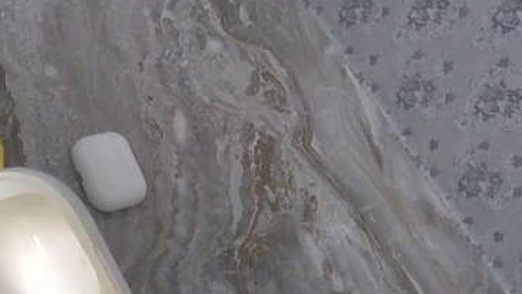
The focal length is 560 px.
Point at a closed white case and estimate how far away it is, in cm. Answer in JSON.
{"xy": [109, 169], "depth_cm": 40.2}
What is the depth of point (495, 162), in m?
0.565
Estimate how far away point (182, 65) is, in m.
0.515
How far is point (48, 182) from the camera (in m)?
0.086
